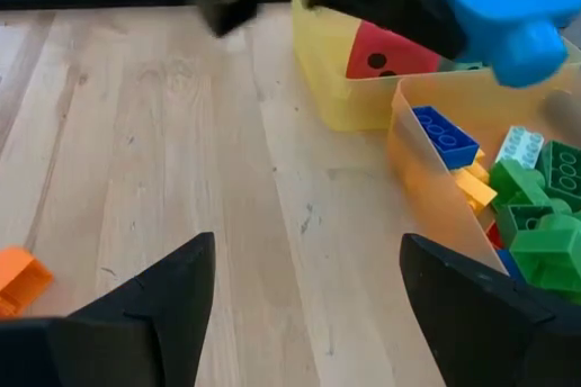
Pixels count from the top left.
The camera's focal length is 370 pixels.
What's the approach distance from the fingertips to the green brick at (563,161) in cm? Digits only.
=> 20.4
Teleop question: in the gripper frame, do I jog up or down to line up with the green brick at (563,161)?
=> down
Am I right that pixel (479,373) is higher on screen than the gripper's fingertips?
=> no
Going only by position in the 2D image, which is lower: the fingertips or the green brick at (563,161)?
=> the fingertips
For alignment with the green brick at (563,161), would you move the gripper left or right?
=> right
